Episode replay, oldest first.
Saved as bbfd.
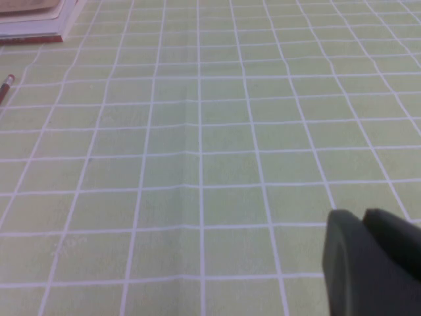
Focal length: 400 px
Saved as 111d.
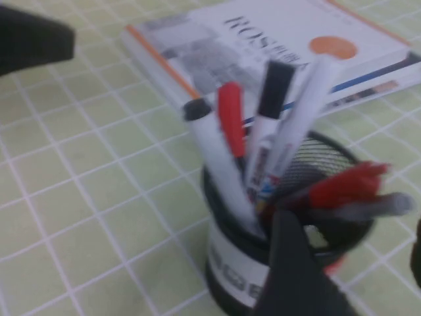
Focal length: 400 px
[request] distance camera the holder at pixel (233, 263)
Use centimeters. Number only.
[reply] 22.6
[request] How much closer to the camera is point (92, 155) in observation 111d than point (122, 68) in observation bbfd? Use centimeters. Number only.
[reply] 7.3
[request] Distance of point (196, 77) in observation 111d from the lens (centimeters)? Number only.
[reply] 38.7
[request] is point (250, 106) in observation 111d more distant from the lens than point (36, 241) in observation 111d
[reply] yes
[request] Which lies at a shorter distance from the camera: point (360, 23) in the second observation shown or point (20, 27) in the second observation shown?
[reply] point (20, 27) in the second observation shown
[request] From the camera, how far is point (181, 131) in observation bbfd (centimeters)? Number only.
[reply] 34.6
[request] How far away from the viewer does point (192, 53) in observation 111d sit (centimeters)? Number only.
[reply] 41.7
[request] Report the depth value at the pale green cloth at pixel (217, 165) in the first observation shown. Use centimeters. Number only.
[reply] 31.2
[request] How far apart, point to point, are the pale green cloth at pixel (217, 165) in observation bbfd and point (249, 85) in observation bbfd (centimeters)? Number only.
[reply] 12.1
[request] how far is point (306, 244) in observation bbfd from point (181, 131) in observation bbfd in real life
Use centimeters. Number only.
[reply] 14.7
